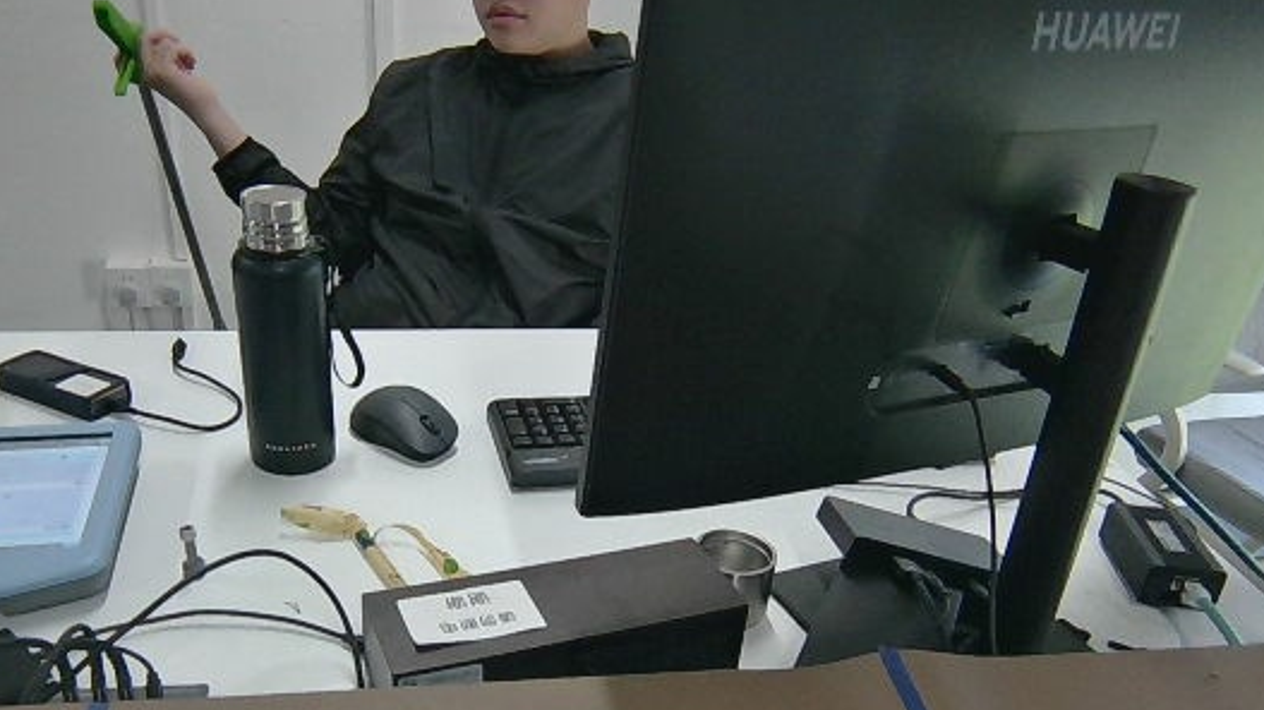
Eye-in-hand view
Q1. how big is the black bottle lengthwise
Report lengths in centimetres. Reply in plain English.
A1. Looks like 23.1 cm.

